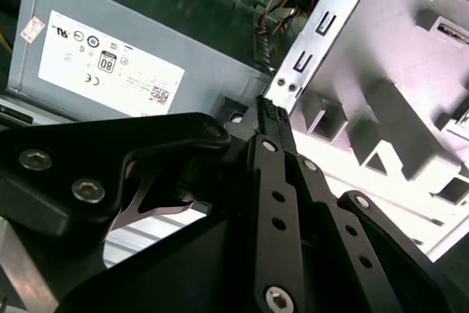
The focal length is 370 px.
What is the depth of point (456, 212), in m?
0.469
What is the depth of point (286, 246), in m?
0.077
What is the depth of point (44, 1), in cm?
19.5
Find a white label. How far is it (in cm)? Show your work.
Location: (90, 63)
Edges: (45, 43), (172, 99)
Size in pixels = √((172 − 45)² + (99 − 43)²) = 139 px
Actual size ≈ 7.8 cm
Depth = focal length × actual size ÷ size in pixels = 370 × 7.8 ÷ 139 = 20.8 cm
